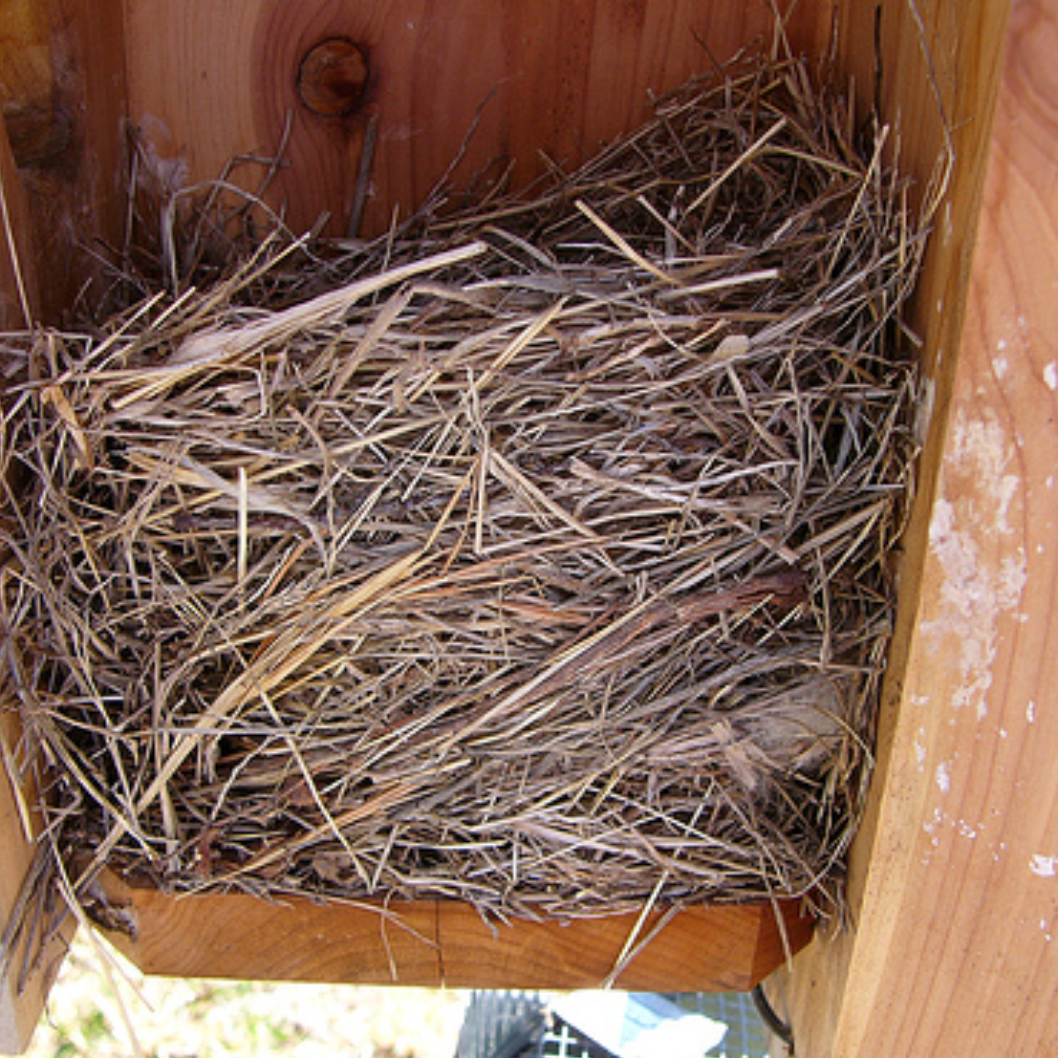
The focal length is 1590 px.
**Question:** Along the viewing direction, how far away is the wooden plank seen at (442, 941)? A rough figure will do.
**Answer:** About 0.29 metres.

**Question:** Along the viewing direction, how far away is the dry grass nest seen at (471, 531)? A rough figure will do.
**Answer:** About 0.27 metres.

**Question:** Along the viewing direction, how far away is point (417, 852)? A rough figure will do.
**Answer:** About 0.29 metres.

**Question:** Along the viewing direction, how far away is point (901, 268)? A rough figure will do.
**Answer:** About 0.27 metres.

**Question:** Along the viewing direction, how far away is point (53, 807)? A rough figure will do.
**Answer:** About 0.29 metres.

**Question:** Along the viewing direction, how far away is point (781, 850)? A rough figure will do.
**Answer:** About 0.28 metres.

